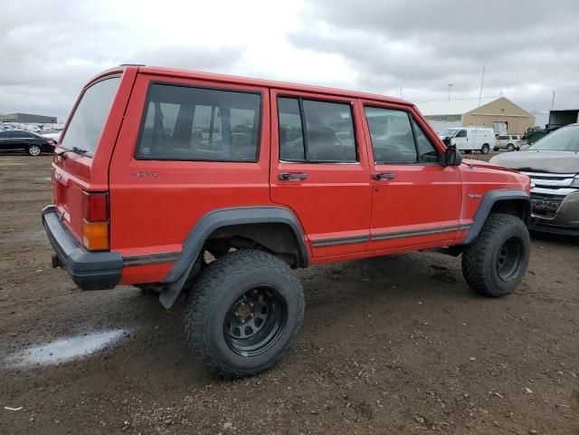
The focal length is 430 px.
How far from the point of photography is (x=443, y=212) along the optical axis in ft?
12.8

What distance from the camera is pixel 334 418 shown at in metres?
2.52

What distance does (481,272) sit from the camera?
4.17 m

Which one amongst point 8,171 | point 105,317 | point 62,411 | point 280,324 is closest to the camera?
point 62,411

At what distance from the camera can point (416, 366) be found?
122 inches

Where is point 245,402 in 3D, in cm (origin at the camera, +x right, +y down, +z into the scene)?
(-27, 114, 264)

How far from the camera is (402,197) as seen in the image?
356 centimetres

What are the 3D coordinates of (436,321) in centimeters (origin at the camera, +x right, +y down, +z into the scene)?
(132, 93, 384)

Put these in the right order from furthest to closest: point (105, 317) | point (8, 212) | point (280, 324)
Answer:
1. point (8, 212)
2. point (105, 317)
3. point (280, 324)

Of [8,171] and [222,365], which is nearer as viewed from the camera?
[222,365]

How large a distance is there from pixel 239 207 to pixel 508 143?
120 ft

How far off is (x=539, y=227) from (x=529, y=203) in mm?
2405

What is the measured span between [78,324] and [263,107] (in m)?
2.41

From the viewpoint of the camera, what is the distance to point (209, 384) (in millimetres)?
2828

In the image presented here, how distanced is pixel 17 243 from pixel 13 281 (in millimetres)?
1720

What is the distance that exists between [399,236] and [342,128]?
1036 millimetres

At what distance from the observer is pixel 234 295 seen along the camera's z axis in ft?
8.95

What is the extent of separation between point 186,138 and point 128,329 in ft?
6.05

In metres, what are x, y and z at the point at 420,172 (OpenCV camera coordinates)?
(1.12, -0.38, 3.68)

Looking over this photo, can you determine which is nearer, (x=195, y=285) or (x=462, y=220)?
(x=195, y=285)

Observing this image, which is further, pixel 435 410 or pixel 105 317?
pixel 105 317

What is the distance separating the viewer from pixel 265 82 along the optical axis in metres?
2.97

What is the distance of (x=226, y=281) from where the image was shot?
2707 millimetres
